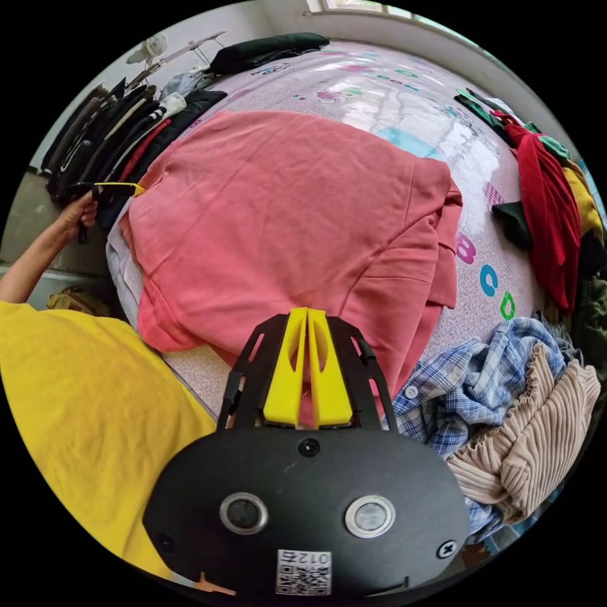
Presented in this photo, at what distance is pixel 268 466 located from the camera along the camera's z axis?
3.8 cm

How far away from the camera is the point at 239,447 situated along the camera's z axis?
0.043 meters

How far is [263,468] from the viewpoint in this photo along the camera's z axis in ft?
0.124

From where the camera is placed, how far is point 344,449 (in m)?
0.043

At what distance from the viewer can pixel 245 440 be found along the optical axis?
4.5 centimetres

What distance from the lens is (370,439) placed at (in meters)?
0.045

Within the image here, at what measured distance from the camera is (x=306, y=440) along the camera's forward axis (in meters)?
0.046
